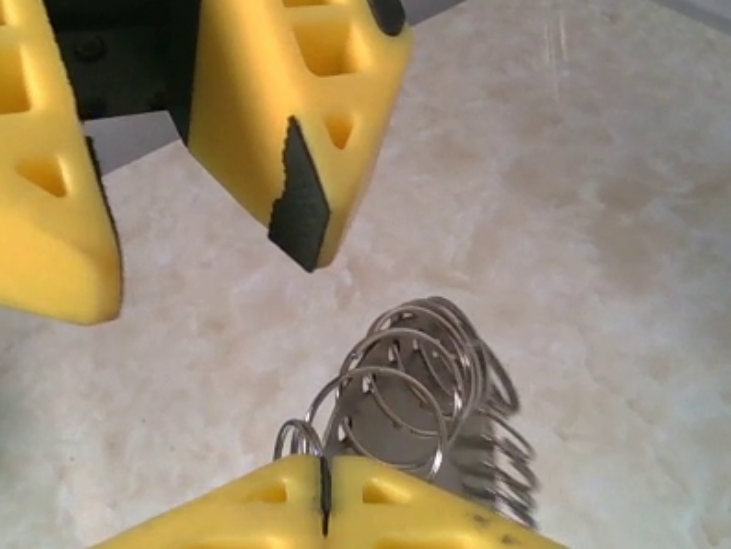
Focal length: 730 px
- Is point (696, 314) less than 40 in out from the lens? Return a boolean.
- true
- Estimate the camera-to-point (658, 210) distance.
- 20.6 in
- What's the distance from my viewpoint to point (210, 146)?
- 5.4 in
